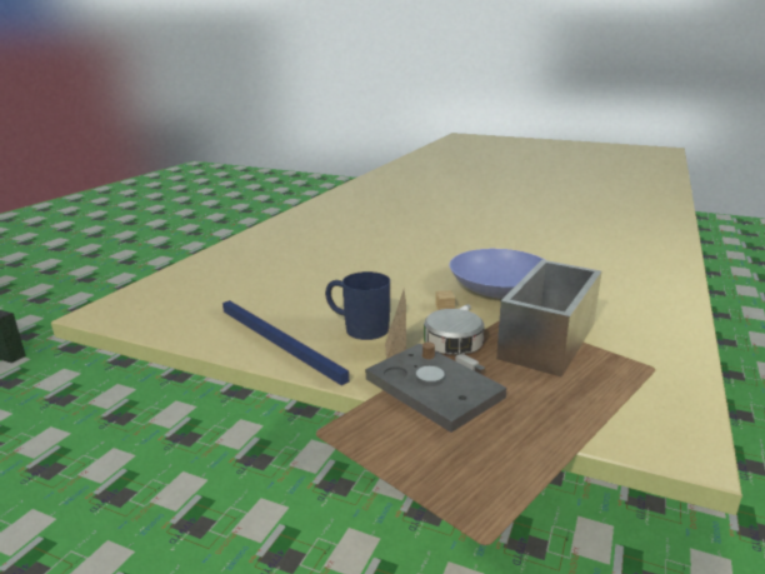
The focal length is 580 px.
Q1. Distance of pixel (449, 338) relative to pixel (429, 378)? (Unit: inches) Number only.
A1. 4

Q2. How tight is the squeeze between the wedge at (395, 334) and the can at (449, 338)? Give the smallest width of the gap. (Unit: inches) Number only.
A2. 1

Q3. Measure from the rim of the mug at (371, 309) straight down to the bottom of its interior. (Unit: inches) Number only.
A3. 3

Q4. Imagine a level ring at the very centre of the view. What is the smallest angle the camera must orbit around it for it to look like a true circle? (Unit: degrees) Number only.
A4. 66

